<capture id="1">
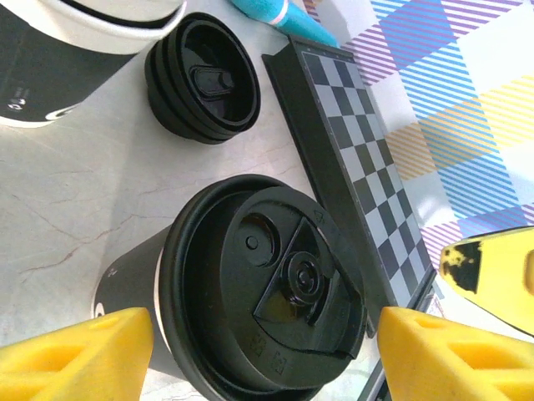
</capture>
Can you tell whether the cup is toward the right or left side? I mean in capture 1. left
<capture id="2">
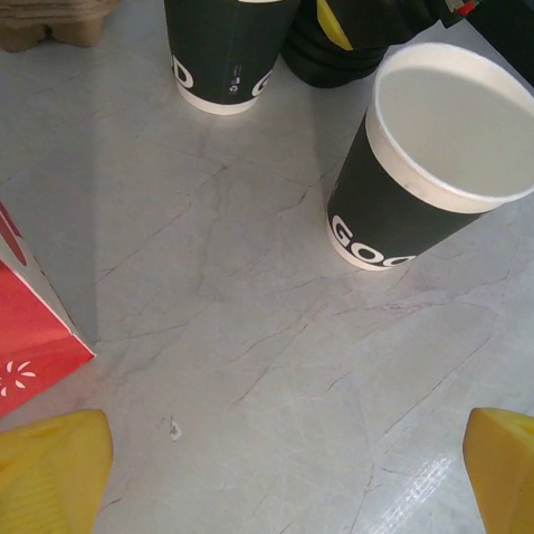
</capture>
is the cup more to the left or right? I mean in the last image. right
